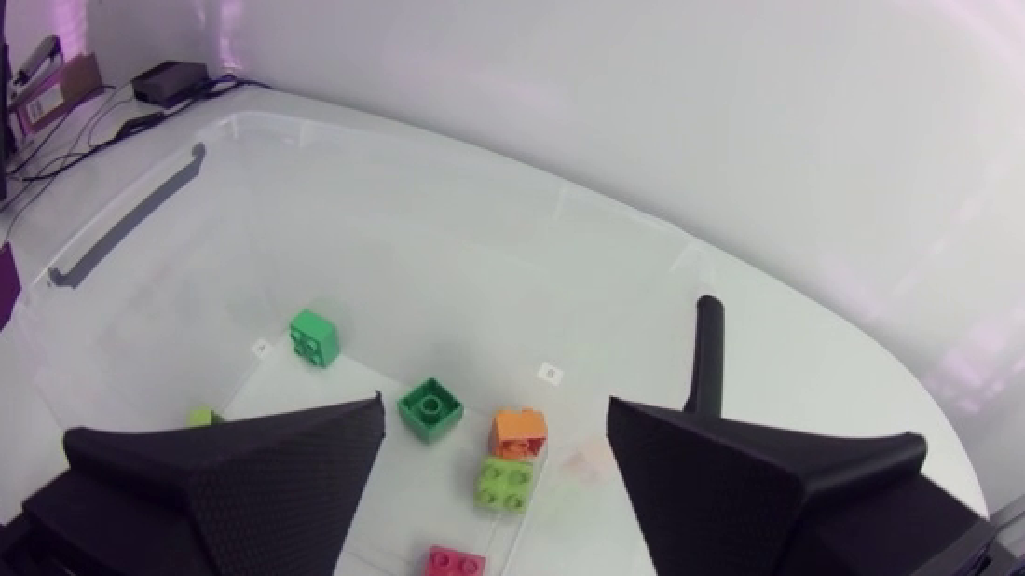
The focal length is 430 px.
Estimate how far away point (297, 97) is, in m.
0.617
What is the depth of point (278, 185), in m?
0.225
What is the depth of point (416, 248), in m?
0.220
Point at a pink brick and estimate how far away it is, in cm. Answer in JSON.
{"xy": [453, 573], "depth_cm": 20.0}
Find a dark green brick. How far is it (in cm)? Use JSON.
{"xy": [429, 409], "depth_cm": 27.6}
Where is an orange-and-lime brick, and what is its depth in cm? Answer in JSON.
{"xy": [517, 450], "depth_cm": 25.8}
